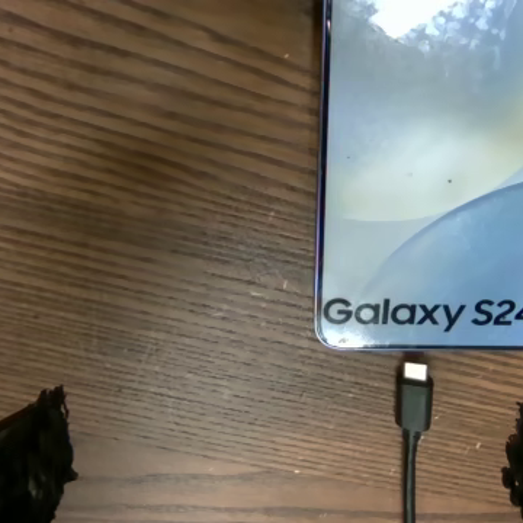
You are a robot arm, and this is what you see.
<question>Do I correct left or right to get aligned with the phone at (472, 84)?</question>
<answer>right</answer>
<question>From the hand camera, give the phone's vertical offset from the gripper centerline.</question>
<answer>0.060 m up</answer>
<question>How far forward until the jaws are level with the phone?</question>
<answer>0.054 m</answer>
